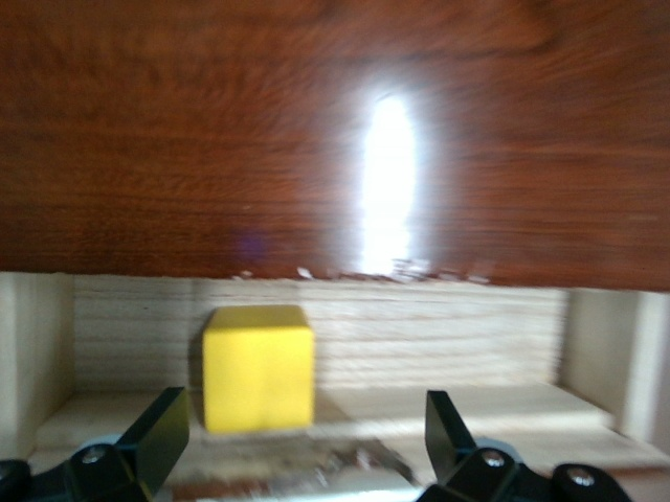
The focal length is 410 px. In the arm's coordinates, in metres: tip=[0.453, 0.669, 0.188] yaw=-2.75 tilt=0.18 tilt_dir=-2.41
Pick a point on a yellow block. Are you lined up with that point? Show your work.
Yellow block: at (257, 347)
Going straight down, the gripper lands at: (305, 380)
Offset right in the picture ~ -0.022 m
Offset up in the picture ~ 0.018 m
Picture right, in the arm's axes = (cos(yaw), sin(yaw)) = (cos(-2.75), sin(-2.75)) = (-0.924, -0.382)
Picture up, in the arm's axes = (-sin(yaw), cos(yaw)) = (0.382, -0.924)
Move = offset right * picture right + offset up * picture up = -0.022 * (-0.924, -0.382) + 0.018 * (0.382, -0.924) = (0.027, -0.008) m
Target = tip + move = (0.453, 0.669) + (0.027, -0.008) = (0.480, 0.661) m
Length of the move = sqrt(0.027**2 + (-0.008)**2) = 0.028 m
Lined up (within 0.02 m)? 0.028 >= 0.02, so no
